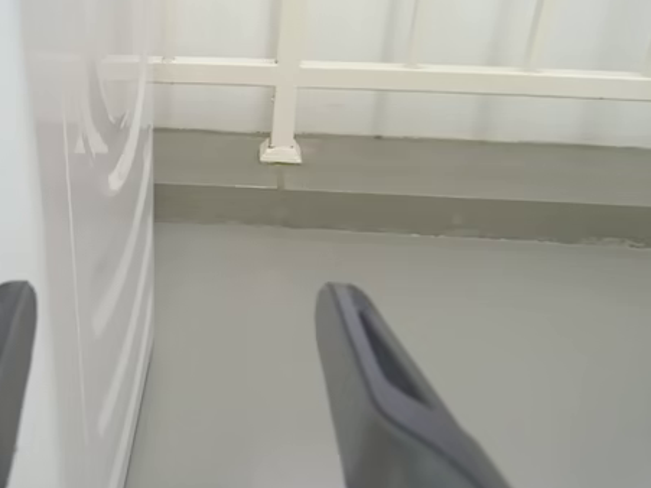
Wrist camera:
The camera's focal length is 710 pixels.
[request] Range to pixel (465, 311)? I need it in centimetres. Round it.
[reply] About 106 cm.
[request] Which object, pixel (212, 377) or pixel (427, 251), has more distance to the camera?
[reply] Pixel (427, 251).
[request] Between pixel (585, 124) and pixel (158, 195), what's closest to the camera?
[reply] Pixel (158, 195).
[request] how far away is pixel (442, 33) from pixel (435, 91)
I need it in centimetres. Round it.
[reply] About 10 cm.
[request] Camera distance of pixel (442, 33)? I need it in centimetres. Round it.
[reply] About 130 cm.
[request] Is the gap between the camera and pixel (435, 91) smaller than 200 cm? (Y/N)
[reply] Y.
